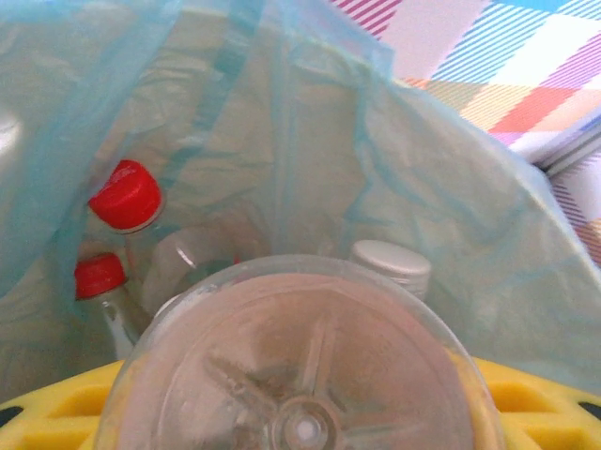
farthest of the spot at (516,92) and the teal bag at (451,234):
spot at (516,92)
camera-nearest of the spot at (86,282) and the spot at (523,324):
spot at (523,324)
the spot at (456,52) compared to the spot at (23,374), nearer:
spot at (23,374)
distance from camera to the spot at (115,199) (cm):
15.2
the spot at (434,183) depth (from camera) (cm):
15.7
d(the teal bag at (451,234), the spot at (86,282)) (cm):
19.5
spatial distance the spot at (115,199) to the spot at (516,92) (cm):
49.4
